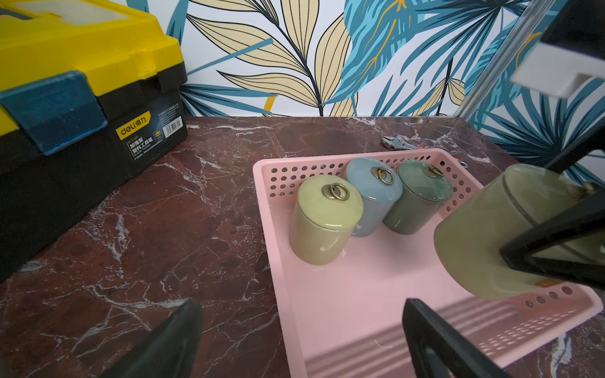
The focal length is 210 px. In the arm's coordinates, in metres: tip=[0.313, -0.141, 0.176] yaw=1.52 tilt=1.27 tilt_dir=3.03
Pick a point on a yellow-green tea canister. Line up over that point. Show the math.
Yellow-green tea canister: pixel (484, 230)
Going straight down, the gripper lands at: (269, 368)
Offset right in the image ~ 0.147 m
Offset up in the image ~ 0.064 m
Image right, in the arm's axes = (cos(yaw), sin(yaw)) = (cos(1.52), sin(1.52)) = (0.051, 0.999)
Image up, in the arm's axes = (-sin(yaw), cos(yaw)) = (-0.999, 0.051)
Move = offset right * image right + offset up * image up = 0.147 * (0.051, 0.999) + 0.064 * (-0.999, 0.051) = (-0.056, 0.150) m
New position = tip + move = (0.313, -0.141) + (-0.056, 0.150) = (0.257, 0.009) m
Length of the move = sqrt((-0.056)**2 + 0.150**2) = 0.160 m
Already lined up (within 0.02 m)? 0.160 >= 0.02, so no
